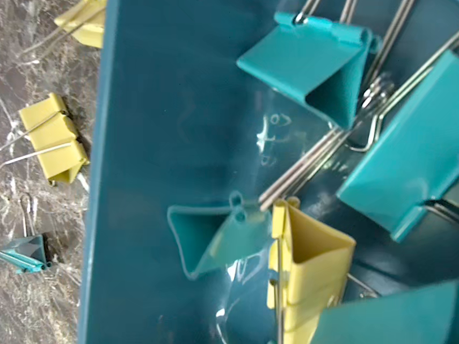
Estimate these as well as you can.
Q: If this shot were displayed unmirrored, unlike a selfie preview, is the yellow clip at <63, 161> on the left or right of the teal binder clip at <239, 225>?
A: left
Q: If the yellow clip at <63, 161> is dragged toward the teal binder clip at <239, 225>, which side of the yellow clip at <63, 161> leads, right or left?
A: right
